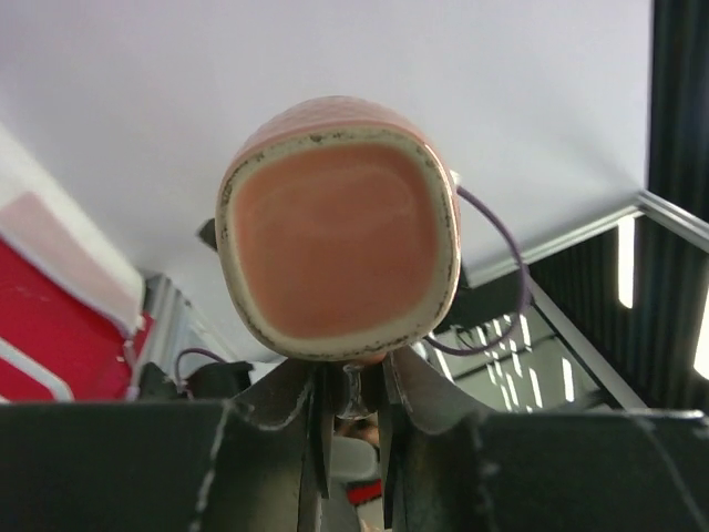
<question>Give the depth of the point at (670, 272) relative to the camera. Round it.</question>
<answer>Around 2.67 meters.</answer>
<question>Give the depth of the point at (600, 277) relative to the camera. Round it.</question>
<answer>Around 3.47 meters.</answer>
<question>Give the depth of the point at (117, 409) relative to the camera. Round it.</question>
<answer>Around 0.03 meters.</answer>
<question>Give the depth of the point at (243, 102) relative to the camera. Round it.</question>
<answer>Around 0.64 meters.</answer>
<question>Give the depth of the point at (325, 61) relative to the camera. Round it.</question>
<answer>Around 0.63 meters.</answer>
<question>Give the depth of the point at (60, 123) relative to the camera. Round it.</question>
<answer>Around 0.61 meters.</answer>
